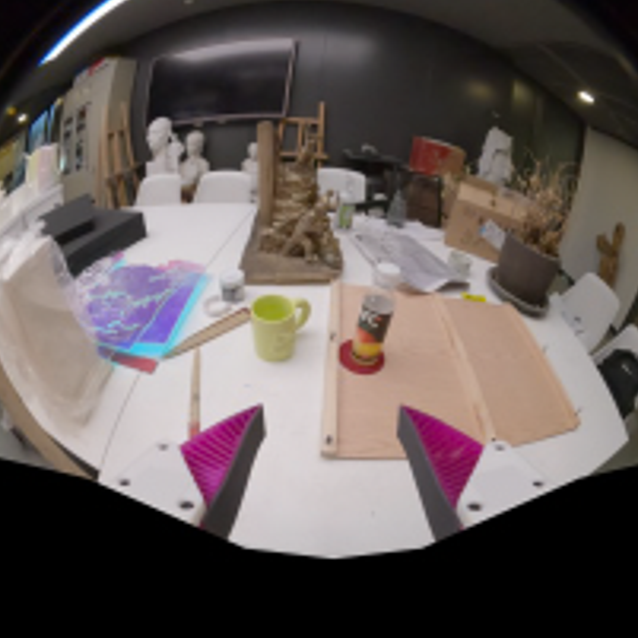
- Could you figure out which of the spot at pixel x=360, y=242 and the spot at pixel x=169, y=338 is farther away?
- The spot at pixel x=360, y=242
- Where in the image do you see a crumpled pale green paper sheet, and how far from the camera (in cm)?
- This image doesn't seem to have a crumpled pale green paper sheet in it.
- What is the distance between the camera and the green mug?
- 43.9 centimeters
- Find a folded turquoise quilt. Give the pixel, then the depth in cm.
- This photo doesn't show any folded turquoise quilt.
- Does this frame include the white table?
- Yes
